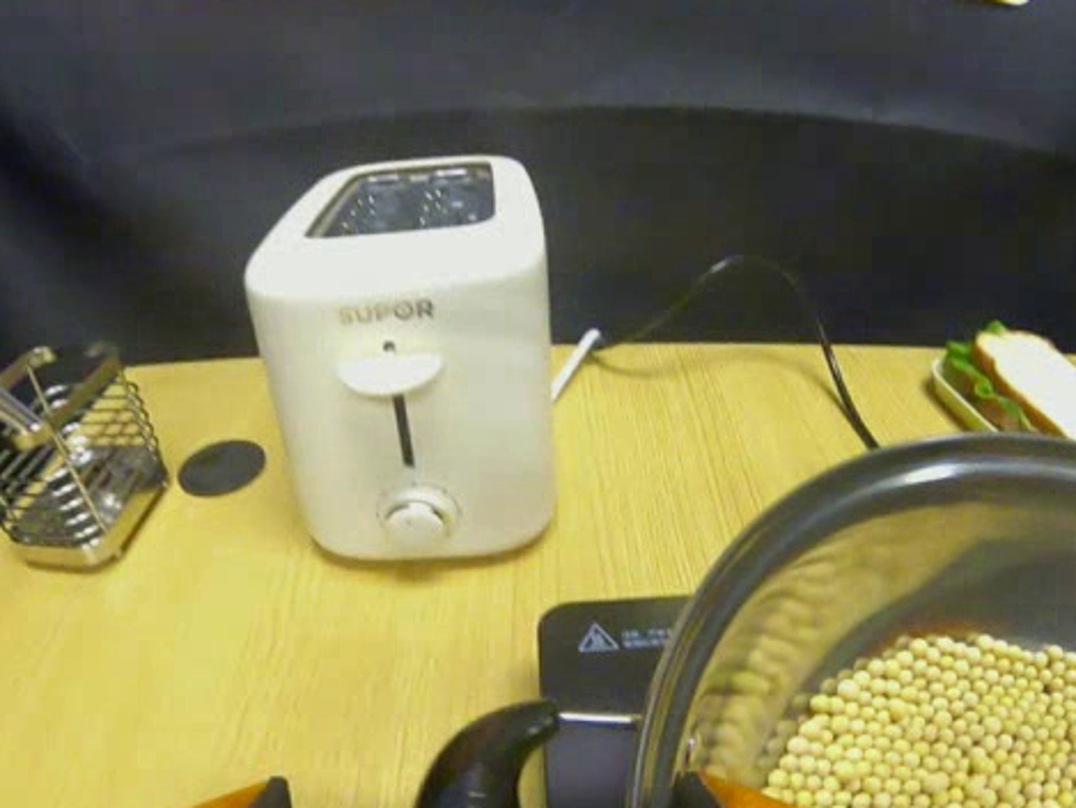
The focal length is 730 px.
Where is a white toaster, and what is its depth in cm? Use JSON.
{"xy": [398, 265], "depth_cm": 24.0}
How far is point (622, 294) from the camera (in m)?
0.54
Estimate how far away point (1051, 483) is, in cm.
18.6
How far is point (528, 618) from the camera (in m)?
0.30
